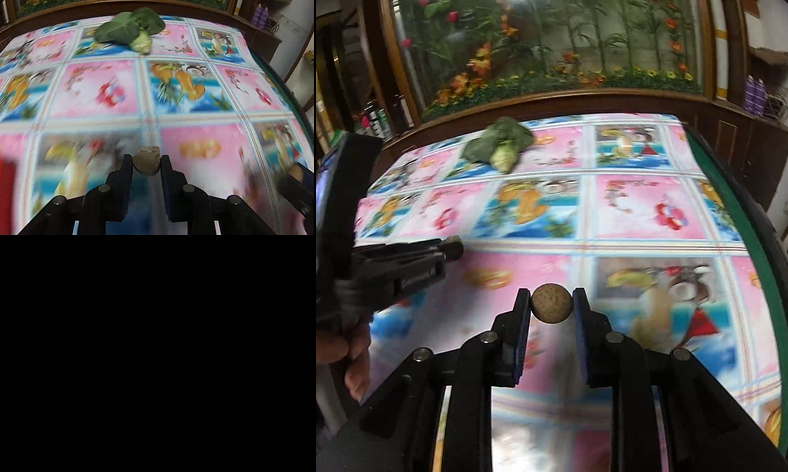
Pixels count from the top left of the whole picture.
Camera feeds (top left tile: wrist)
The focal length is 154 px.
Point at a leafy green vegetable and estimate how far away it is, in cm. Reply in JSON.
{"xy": [130, 29], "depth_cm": 23.6}
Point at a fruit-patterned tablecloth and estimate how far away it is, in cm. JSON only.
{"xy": [97, 90], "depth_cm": 19.9}
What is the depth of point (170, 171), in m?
0.10
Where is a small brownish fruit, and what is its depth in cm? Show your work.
Pixel: (146, 159)
Edge pixels: (146, 145), (146, 175)
Span in the image = 175 − 145 = 30 px
True span ≈ 2.4 cm
Depth = focal length × true span ÷ span in the image = 154 × 2.4 ÷ 30 = 12.3 cm
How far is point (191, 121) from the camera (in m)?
0.18
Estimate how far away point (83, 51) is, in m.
0.26
